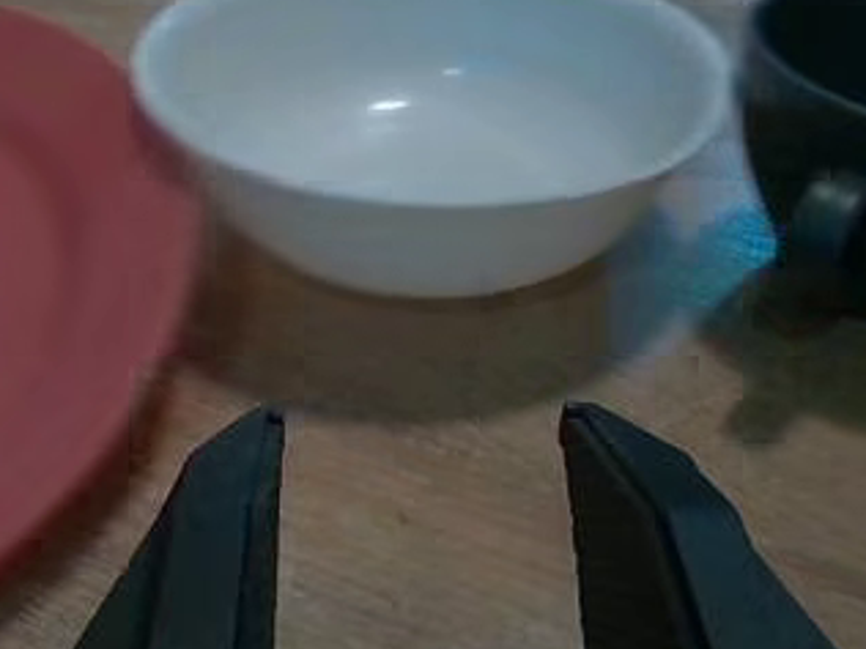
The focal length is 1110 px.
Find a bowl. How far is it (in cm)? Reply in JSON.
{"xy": [428, 121], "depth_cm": 33.2}
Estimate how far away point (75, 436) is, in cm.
22.3
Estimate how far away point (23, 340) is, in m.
0.260
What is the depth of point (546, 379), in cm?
25.4
